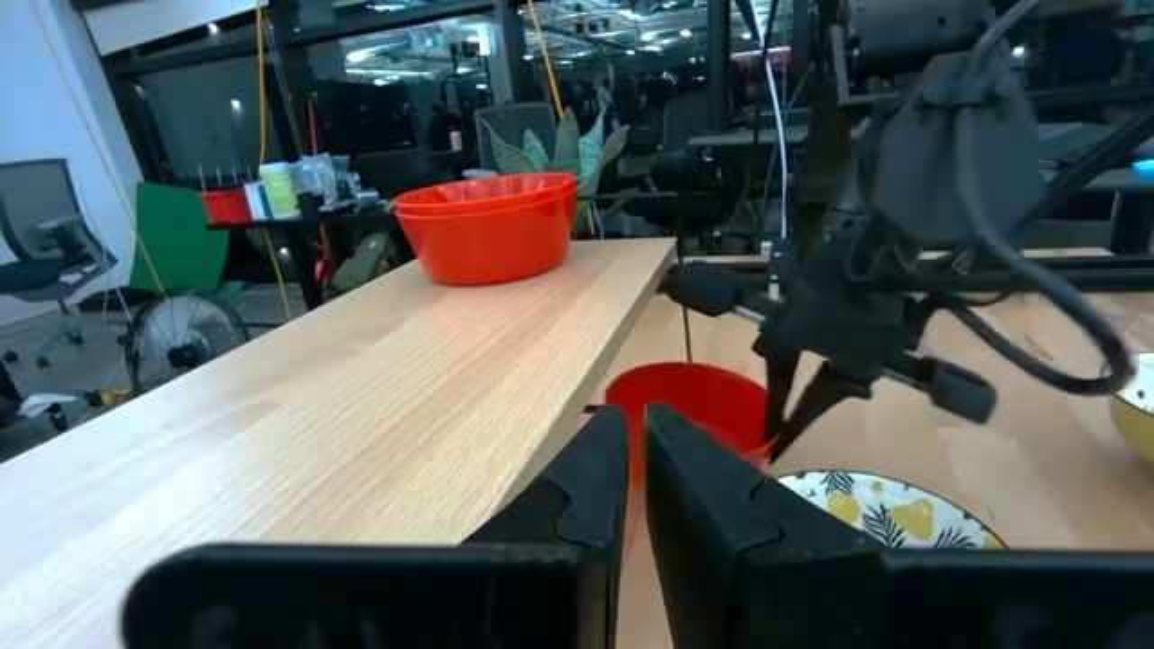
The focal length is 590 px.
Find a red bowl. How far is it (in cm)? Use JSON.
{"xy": [487, 246], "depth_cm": 35.4}
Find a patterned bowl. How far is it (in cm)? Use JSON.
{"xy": [904, 514], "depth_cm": 28.3}
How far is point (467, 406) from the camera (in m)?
0.22
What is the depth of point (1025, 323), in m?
0.59
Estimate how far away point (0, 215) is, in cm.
328.9
